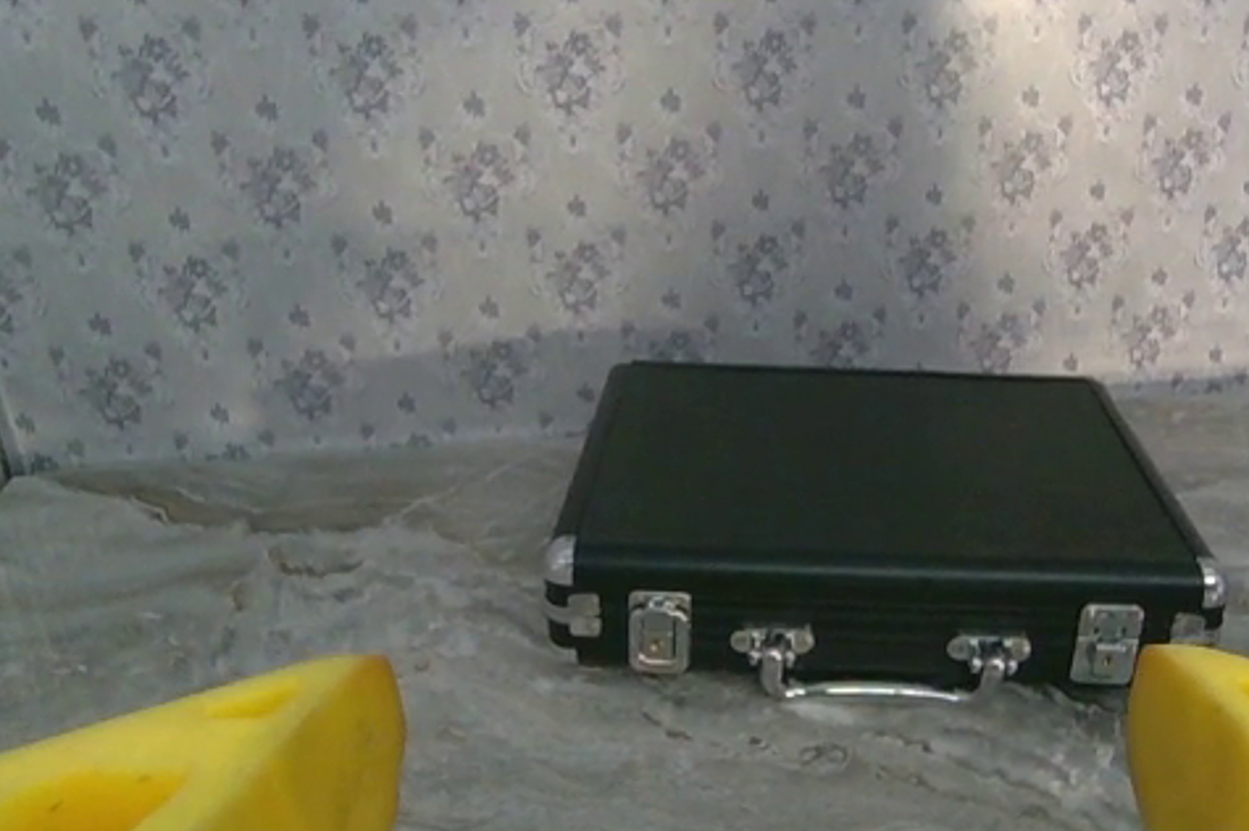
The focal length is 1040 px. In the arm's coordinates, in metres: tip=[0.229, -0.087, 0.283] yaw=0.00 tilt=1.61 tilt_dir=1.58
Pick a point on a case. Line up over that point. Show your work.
Case: pixel (879, 479)
Spot straight below the gripper: below the picture
Gap right in the picture ≈ 0.066 m
Gap up in the picture ≈ 0.365 m
Picture right, in the arm's axes = (cos(yaw), sin(yaw)) = (cos(0.00), sin(0.00)) = (1.000, 0.000)
Picture up, in the arm's axes = (-sin(yaw), cos(yaw)) = (0.000, 1.000)
Move = gap right × picture right + gap up × picture up = 0.066 × (1.000, 0.000) + 0.365 × (0.000, 1.000) = (0.066, 0.365) m
Goal = tip + move = (0.229, -0.087) + (0.066, 0.365) = (0.295, 0.278) m
Distance to move = √(0.066² + 0.365²) = 0.371 m
Lined up before the move (within 0.02 m)? 0.371 ≥ 0.02, so no
